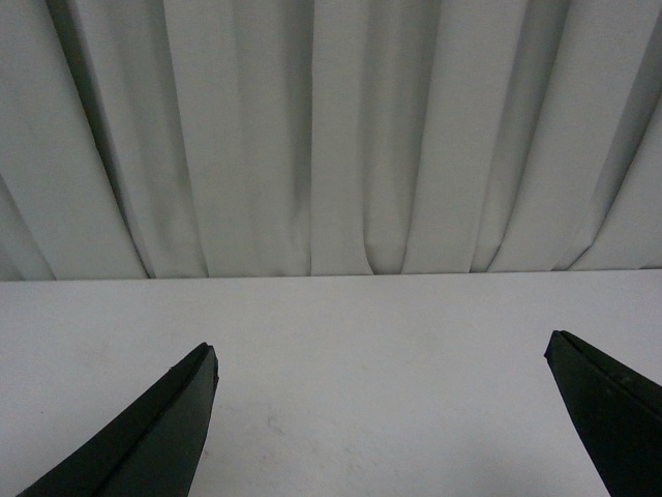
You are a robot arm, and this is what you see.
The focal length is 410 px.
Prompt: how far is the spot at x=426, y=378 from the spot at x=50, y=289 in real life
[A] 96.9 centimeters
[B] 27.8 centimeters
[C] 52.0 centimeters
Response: C

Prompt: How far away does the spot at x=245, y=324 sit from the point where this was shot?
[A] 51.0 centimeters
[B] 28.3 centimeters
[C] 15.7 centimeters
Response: A

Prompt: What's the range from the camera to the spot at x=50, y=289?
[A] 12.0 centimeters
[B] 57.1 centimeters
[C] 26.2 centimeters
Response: B

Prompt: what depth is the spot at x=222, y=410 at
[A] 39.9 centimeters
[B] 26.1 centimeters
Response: A

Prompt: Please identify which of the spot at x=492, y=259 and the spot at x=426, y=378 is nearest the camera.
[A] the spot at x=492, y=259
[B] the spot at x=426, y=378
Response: B

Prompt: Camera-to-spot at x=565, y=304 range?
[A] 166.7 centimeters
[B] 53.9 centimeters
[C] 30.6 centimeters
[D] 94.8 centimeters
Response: B

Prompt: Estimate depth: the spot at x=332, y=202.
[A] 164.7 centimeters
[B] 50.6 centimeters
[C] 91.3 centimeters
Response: B

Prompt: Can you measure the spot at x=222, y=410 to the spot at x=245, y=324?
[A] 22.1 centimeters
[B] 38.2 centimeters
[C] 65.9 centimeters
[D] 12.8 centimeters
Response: D

